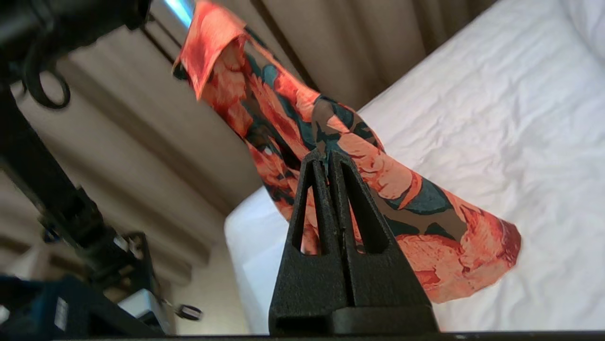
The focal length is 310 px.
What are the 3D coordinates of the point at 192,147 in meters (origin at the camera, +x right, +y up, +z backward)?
(-0.522, 0.115, -1.411)

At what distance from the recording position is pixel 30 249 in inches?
52.41

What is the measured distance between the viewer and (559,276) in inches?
20.89

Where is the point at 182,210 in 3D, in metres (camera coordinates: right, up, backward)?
(-0.636, -0.205, -1.577)

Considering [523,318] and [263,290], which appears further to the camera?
[263,290]

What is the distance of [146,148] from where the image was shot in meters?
1.324

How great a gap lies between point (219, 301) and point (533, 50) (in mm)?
1785

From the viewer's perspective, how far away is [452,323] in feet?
1.868

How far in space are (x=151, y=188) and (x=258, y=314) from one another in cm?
91.8

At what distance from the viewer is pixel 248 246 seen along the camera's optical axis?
962mm

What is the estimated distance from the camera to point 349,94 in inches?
59.92

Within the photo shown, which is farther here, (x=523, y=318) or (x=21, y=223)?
(x=21, y=223)

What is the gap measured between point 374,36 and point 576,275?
1.307 meters

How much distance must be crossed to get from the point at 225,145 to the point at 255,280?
78.0 cm

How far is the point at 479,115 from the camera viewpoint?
0.812 m

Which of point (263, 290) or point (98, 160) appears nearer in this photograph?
point (263, 290)

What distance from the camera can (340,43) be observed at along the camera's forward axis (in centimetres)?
134.9

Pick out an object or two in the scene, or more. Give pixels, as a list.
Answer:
- shirt [378,175]
